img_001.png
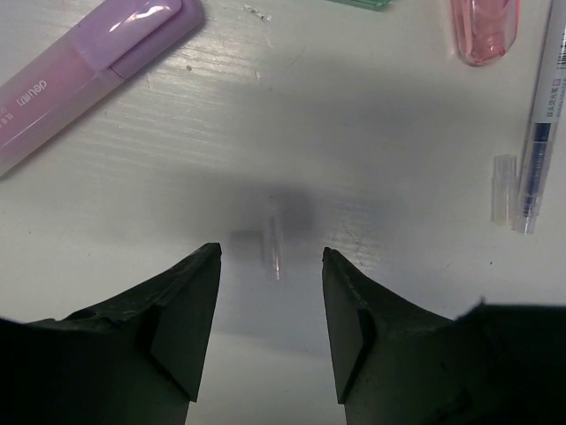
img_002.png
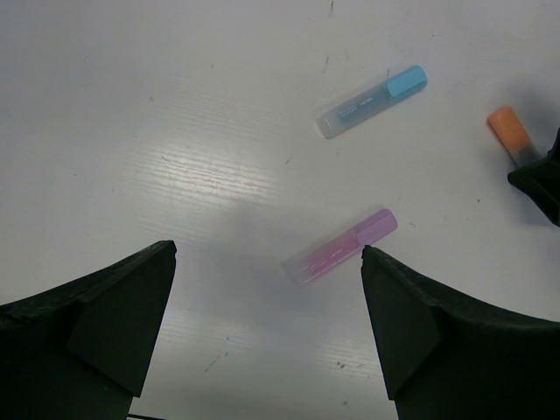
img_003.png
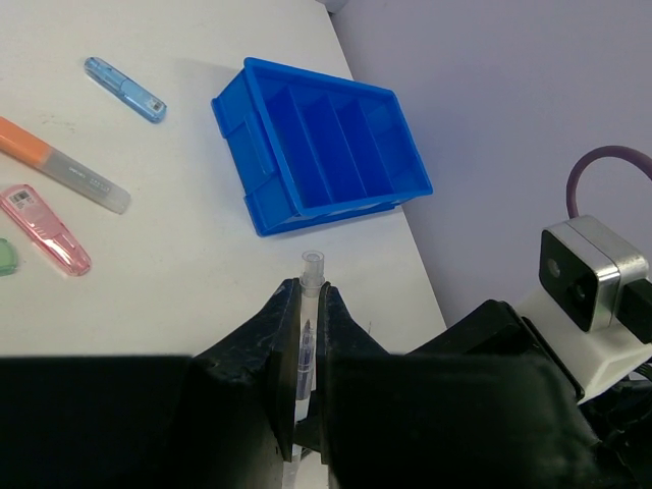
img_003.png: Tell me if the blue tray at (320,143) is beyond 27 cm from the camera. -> yes
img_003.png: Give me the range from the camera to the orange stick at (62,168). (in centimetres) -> 34.2 cm
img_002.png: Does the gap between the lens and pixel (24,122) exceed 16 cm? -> yes
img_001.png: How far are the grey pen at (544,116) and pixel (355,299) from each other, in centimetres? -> 13.6 cm
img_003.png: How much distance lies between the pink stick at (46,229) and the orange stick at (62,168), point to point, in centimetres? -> 5.8 cm
